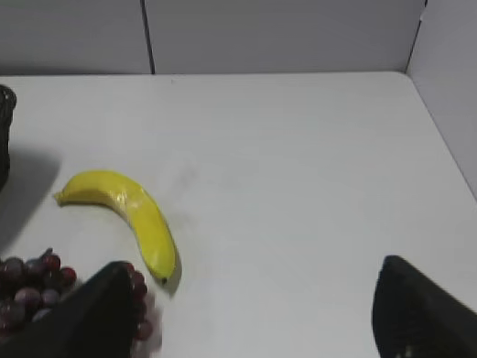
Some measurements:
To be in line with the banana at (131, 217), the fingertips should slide 0.127 m to the left.
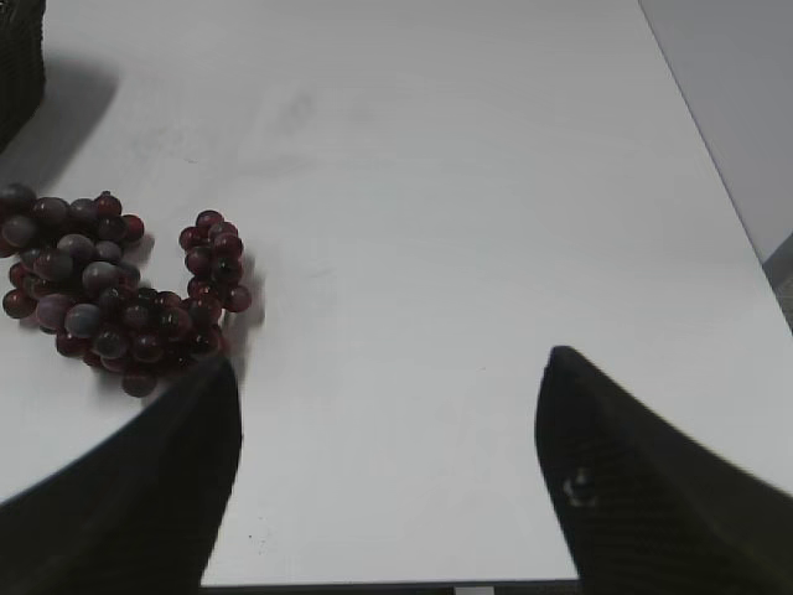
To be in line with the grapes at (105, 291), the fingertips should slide 0.152 m to the left.
